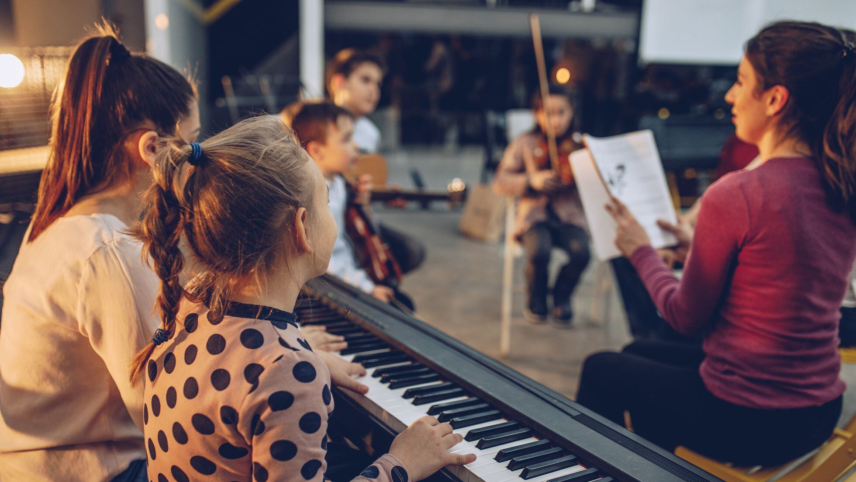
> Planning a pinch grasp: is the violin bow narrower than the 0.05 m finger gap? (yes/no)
Yes
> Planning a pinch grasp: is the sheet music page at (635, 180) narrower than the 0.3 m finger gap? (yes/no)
Yes
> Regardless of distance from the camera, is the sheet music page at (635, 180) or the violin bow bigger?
violin bow
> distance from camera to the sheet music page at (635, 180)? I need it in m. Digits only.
1.80
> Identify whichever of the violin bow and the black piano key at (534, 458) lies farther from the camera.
violin bow
